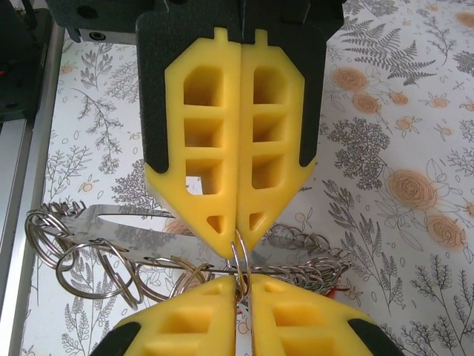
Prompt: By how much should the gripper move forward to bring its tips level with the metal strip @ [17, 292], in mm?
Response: 79 millimeters

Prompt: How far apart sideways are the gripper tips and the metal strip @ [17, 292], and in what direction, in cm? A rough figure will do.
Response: 16 centimeters left

